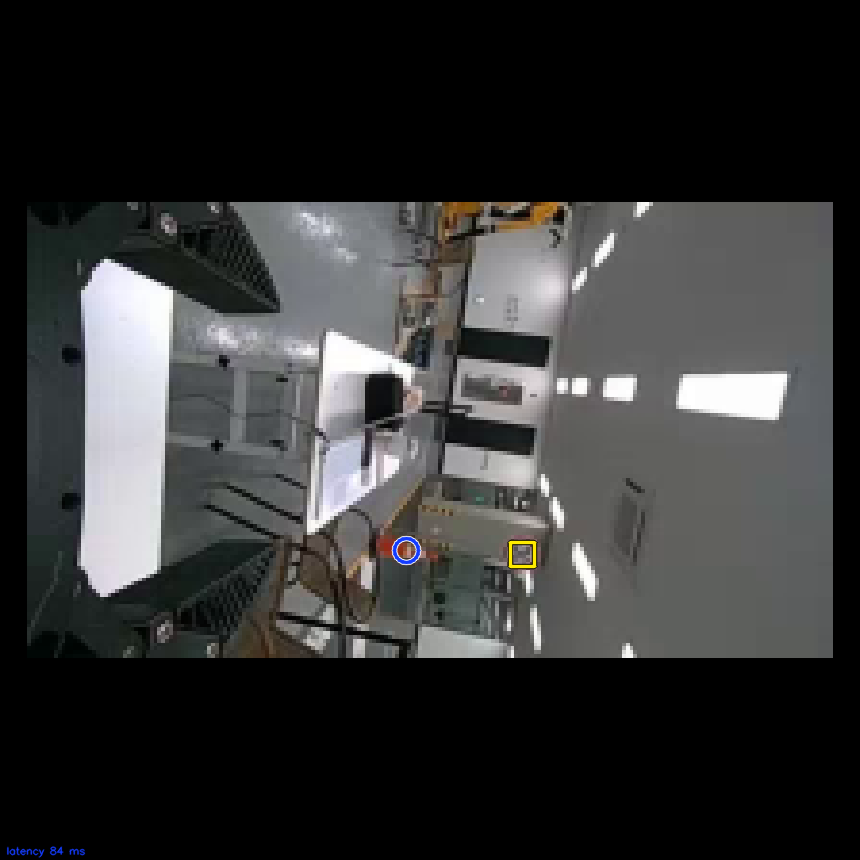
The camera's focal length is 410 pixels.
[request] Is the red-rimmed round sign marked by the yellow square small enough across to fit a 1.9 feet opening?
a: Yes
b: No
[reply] a
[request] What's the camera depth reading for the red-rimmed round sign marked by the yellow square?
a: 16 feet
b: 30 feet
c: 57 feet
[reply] a
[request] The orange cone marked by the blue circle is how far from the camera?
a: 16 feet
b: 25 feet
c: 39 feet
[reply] a
